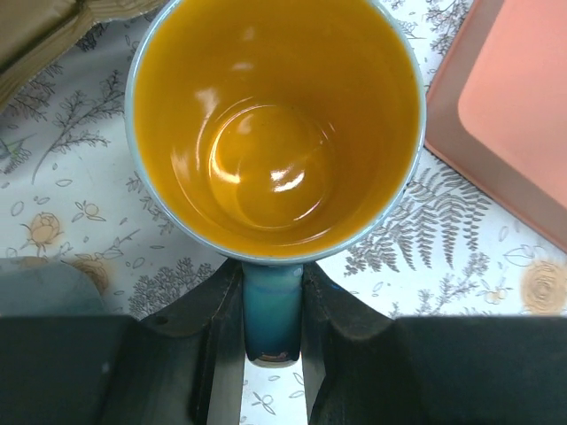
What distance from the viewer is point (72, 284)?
7.77 inches

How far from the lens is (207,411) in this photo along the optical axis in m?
0.070

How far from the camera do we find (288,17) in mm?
111

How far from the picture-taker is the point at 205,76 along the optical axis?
0.402ft

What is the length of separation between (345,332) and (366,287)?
19.2cm

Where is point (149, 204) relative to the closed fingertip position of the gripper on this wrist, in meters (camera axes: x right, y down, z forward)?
(-0.080, -0.025, 0.073)

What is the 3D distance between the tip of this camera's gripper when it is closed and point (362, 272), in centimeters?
11.5

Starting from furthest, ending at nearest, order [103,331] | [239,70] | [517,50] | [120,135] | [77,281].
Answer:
[517,50] > [120,135] > [77,281] > [239,70] > [103,331]

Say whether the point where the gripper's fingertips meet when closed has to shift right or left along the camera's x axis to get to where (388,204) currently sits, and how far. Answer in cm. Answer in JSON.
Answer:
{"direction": "right", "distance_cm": 3.3}

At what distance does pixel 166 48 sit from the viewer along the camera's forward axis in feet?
0.335

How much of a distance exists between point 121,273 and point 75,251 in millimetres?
31

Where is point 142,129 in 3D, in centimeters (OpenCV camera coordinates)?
(-3.8, -2.5, 9.9)

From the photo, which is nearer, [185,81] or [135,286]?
[185,81]

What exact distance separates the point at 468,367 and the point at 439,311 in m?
0.251

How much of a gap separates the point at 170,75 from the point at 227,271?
6.5 cm

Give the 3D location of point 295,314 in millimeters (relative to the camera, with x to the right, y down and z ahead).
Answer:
(6, 33, 117)

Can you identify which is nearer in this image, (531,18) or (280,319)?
(280,319)

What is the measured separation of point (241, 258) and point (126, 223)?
14.9 cm

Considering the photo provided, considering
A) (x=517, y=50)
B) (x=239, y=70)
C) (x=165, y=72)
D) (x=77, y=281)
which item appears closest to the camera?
(x=165, y=72)

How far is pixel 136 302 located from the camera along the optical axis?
220mm

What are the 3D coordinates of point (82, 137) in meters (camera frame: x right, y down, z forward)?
(-0.122, -0.049, 0.216)

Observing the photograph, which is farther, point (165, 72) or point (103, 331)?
point (165, 72)

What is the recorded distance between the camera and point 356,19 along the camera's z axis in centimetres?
10.4

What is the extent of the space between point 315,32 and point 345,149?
4.4 centimetres

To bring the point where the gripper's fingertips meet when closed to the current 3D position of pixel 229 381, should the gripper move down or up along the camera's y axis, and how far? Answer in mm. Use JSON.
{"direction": "down", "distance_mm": 24}

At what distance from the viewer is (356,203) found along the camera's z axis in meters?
0.117

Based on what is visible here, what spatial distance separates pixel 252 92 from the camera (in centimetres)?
14.2
